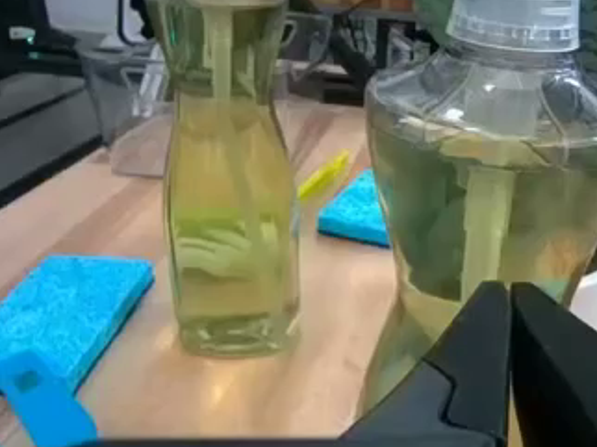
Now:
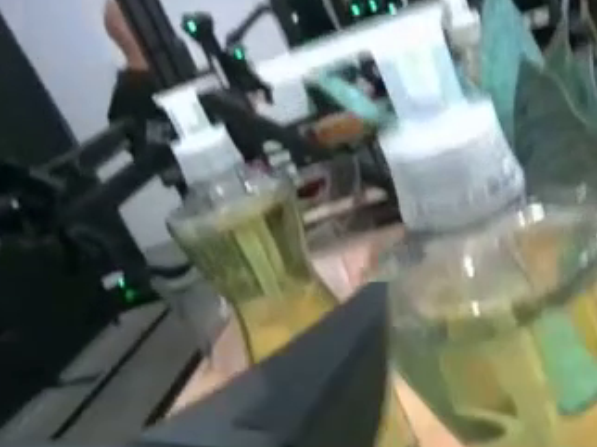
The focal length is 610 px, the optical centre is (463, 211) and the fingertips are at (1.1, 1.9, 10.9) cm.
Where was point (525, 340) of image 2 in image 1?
[503, 188]
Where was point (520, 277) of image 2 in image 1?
[530, 127]
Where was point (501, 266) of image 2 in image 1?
[518, 109]
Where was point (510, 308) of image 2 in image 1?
[507, 150]
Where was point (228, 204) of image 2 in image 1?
out of view
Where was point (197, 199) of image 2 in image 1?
out of view
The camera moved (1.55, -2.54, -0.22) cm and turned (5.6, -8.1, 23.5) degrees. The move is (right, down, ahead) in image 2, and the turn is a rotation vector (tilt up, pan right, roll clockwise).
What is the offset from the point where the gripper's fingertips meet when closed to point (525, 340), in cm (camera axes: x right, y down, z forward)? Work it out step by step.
Same point in image 1: (503, 188)
Lens distortion: small
Without the rotation = (503, 188) rotated by (-5.6, 8.1, -23.5) degrees = (588, 214)
Parallax in y = 214 - 340 = -126 px
Pixels from centre = 214 - 211 = 3 px
Depth = (focal length * move down - pixels from centre * move ahead) / parallax = (610 * (-2.54) - 3 * (-0.22)) / (-126) = (-1549.4 - (-0.66)) / (-126) = -1548.74 / (-126) = 12.3 cm
Right of the camera = (x - centre x) * depth / focal length = (525 - 463) * 12.3 / 610 = 1.3 cm
Down from the camera = (y - centre y) * depth / focal length = (340 - 211) * 12.3 / 610 = 2.6 cm
Offset = (right, down, depth) - fingertips = (1.3, 2.6, 12.3) - (1.1, 1.9, 10.9) = (0.2, 0.7, 1.4) cm
Between the fingers? maybe
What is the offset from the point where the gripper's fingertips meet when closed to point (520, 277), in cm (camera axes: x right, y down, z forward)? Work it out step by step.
Same point in image 1: (530, 127)
Lens distortion: small
Without the rotation = (530, 127) rotated by (-5.6, 8.1, -23.5) degrees = (588, 147)
Parallax in y = 147 - 277 = -130 px
Pixels from centre = 147 - 211 = -64 px
Depth = (focal length * move down - pixels from centre * move ahead) / parallax = (610 * (-2.54) - (-64) * (-0.22)) / (-130) = (-1549.4 - 14.08) / (-130) = -1563.48 / (-130) = 12.0 cm
Right of the camera = (x - centre x) * depth / focal length = (520 - 463) * 12.0 / 610 = 1.1 cm
Down from the camera = (y - centre y) * depth / focal length = (277 - 211) * 12.0 / 610 = 1.3 cm
Offset = (right, down, depth) - fingertips = (1.1, 1.3, 12.0) - (1.1, 1.9, 10.9) = (0.0, -0.6, 1.1) cm
Between the fingers? maybe
